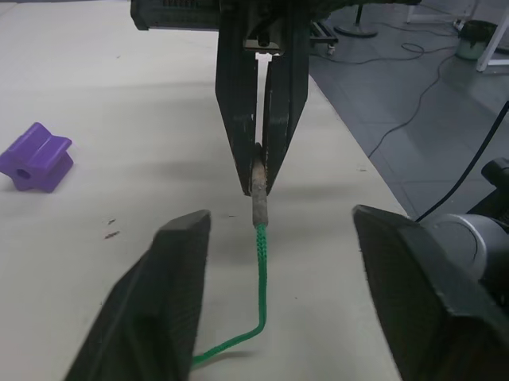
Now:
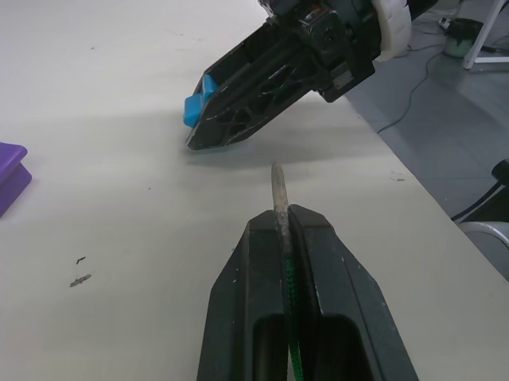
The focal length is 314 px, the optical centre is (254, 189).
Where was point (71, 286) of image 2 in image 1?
[105, 238]
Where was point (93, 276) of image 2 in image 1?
[121, 232]
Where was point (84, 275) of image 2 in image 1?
[115, 231]
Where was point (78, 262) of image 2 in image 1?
[110, 223]
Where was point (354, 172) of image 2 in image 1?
[326, 164]
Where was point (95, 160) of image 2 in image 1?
[121, 151]
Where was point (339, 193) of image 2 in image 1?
[311, 179]
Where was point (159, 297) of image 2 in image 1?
hidden
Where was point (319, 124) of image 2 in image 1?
[303, 124]
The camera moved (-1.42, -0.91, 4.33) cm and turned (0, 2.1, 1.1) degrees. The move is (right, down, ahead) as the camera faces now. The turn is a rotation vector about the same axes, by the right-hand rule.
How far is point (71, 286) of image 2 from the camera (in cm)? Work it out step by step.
In image 1: (105, 238)
Lens distortion: small
With the camera's turn undone = (105, 238) rotated by (0, -2.1, -1.1) degrees = (92, 242)
Parallax in y = 242 - 286 = -44 px
Pixels from centre = 242 - 189 = 53 px
Depth = (focal length * move down - pixels from centre * move ahead) / parallax = (314 * (-0.91) - 53 * 4.33) / (-44) = (-285.74 - 229.49) / (-44) = -515.23 / (-44) = 11.7 cm
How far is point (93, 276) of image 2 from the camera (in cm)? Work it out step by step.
In image 1: (121, 232)
Lens distortion: small
With the camera's turn undone = (121, 232) rotated by (0, -2.1, -1.1) degrees = (108, 235)
Parallax in y = 235 - 276 = -41 px
Pixels from centre = 235 - 189 = 46 px
Depth = (focal length * move down - pixels from centre * move ahead) / parallax = (314 * (-0.91) - 46 * 4.33) / (-41) = (-285.74 - 199.18) / (-41) = -484.92 / (-41) = 11.8 cm
